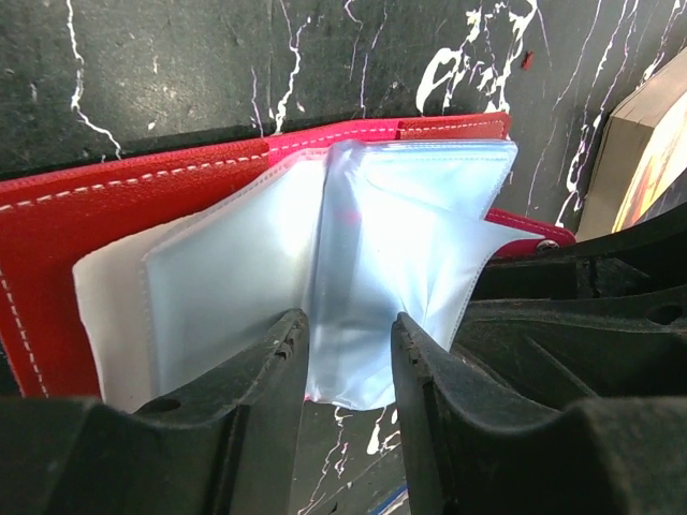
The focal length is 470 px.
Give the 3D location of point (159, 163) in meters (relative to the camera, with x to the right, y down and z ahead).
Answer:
(-0.037, -0.019, 0.094)

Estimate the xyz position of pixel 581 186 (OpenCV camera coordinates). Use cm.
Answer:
(14.3, -4.3, 27.4)

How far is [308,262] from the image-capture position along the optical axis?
5.08 inches

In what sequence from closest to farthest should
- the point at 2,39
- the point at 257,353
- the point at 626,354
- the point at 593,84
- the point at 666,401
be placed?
1. the point at 666,401
2. the point at 2,39
3. the point at 257,353
4. the point at 626,354
5. the point at 593,84

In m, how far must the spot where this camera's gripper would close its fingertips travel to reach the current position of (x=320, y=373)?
0.02

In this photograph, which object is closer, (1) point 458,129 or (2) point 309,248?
(2) point 309,248

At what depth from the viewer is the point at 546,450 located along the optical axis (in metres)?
0.04

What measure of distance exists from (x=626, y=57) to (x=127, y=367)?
10.35 inches

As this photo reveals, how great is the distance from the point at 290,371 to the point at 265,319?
0.063 ft

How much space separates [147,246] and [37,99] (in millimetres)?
33

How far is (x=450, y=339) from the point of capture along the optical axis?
0.549 feet

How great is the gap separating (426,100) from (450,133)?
0.01m

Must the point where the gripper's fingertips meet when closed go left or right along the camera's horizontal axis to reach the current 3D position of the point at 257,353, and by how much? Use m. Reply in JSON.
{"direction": "left", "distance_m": 0.020}

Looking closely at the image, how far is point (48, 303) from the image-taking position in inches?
3.60

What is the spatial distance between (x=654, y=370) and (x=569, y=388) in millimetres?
28

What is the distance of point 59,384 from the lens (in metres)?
0.10

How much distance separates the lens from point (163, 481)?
0.157 ft

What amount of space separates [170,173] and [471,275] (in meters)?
0.10

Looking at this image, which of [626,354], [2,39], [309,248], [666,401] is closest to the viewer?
[666,401]

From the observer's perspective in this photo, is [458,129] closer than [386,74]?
No

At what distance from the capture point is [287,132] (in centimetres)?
11.5

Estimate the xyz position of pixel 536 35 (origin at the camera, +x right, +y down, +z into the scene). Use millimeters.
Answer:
(71, -82, 169)

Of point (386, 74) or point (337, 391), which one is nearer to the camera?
point (386, 74)

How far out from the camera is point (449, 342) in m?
0.17

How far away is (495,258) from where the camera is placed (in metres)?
0.20

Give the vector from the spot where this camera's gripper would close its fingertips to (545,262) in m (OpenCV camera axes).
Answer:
(0.080, -0.017, 0.033)

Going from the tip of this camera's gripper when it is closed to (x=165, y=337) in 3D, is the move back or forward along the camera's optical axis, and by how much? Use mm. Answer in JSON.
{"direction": "back", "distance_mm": 44}
